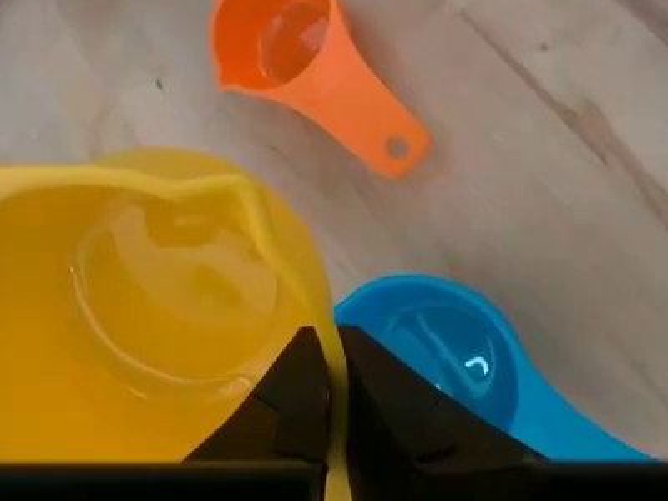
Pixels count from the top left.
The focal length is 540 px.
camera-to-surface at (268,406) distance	70 millimeters.
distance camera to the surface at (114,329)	130 millimeters.
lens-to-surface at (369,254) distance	285 millimeters.
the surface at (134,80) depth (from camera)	353 millimeters.
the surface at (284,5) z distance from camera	294 millimeters.
